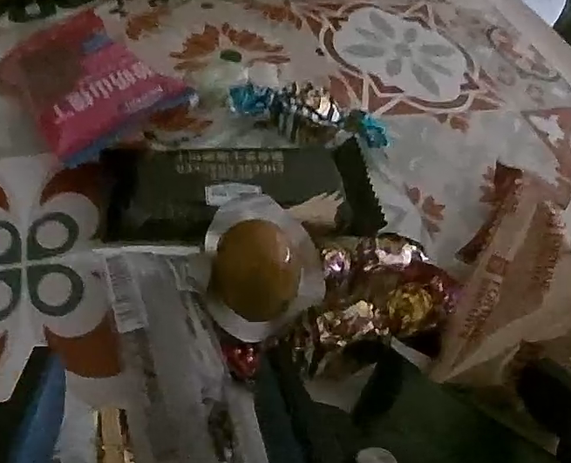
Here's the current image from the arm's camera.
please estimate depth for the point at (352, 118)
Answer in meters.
It's about 0.20 m away.
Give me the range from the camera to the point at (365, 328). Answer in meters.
The depth is 0.14 m.
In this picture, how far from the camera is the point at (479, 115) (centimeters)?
It's about 24 cm away.
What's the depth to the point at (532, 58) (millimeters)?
I'd estimate 285 mm.
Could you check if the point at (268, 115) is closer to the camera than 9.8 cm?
No.
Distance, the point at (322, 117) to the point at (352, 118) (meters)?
It's about 0.01 m.
